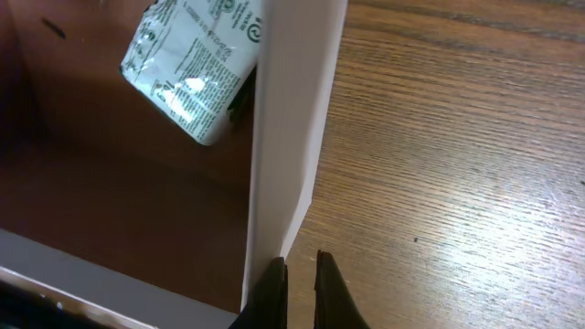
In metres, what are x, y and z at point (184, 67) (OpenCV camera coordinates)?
(-0.042, -0.039, 0.118)

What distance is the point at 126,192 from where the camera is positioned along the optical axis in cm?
15.8

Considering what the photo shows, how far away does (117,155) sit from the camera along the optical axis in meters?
0.188

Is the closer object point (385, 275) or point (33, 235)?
point (33, 235)

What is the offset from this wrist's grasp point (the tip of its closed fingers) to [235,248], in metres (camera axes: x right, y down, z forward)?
(-0.024, 0.003, 0.038)

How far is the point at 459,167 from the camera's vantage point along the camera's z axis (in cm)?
13.7

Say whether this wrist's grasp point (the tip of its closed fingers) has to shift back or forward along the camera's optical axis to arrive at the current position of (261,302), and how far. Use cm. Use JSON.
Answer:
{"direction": "back", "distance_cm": 3.0}

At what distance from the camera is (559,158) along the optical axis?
124 millimetres

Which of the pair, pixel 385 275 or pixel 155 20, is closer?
pixel 155 20

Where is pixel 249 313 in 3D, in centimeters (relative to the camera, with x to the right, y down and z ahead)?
(-0.8, 3.1, 6.1)

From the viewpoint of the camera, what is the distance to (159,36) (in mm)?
116

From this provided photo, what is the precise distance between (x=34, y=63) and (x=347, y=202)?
0.681 ft

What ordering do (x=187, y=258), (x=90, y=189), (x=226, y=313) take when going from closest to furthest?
(x=226, y=313)
(x=187, y=258)
(x=90, y=189)

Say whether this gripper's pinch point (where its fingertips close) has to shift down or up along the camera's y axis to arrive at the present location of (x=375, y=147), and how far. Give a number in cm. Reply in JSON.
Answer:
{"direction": "up", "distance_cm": 4.3}

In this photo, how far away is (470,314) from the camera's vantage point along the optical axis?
17.0 cm

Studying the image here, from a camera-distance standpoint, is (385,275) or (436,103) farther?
(385,275)

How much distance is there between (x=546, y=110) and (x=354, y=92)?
0.250 ft

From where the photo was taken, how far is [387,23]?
121 millimetres

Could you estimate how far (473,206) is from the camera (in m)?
0.142

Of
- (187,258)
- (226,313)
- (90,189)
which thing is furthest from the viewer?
(90,189)

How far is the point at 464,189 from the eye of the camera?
14.1 cm

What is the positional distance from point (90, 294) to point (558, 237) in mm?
197

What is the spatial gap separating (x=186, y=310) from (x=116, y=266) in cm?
3.6

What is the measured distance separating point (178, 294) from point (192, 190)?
7.2 cm

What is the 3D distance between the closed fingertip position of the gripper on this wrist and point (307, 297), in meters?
0.122

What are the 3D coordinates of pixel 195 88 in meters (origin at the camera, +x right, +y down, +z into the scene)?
(-0.039, -0.031, 0.121)

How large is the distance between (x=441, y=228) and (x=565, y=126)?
0.068 metres
